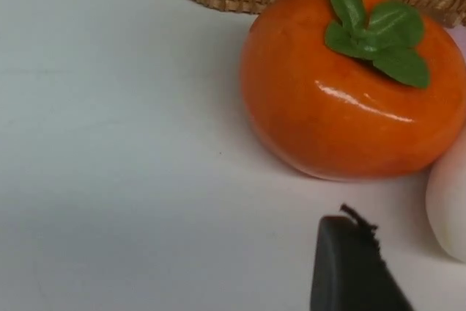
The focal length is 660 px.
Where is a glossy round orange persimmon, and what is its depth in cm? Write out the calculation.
Location: (354, 125)
Endpoints: (241, 60), (464, 122)
Apparent span = √((464 - 241)² + (122 - 60)²) = 231 px
Real span ≈ 8.1 cm
Distance = focal length · real span / apparent span = 660 · 8.1 / 231 = 23.1 cm
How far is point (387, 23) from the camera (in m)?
0.231
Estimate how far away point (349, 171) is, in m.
0.233
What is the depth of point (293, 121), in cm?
22.6
